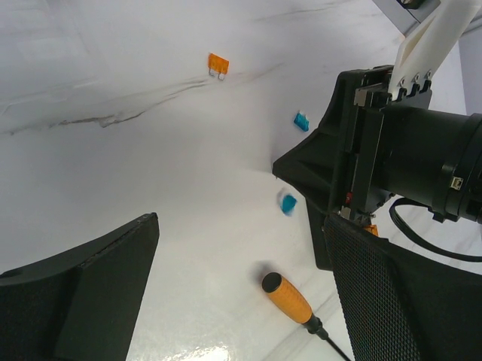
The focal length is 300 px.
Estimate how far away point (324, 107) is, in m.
0.340
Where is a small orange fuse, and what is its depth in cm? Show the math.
Position in the image: (218, 65)
Endpoints: (209, 63), (227, 71)
Size in pixels = √((227 − 209)² + (71 − 63)²) = 20 px
Actual size ≈ 1.7 cm
Distance from the camera = focal length × actual size ÷ size in pixels = 300 × 1.7 ÷ 20 = 25.5 cm
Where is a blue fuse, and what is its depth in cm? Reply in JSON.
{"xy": [302, 122], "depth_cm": 30.8}
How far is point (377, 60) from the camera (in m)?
0.430
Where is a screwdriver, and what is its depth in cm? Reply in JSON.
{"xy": [282, 292], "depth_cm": 23.9}
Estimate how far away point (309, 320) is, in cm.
26.1
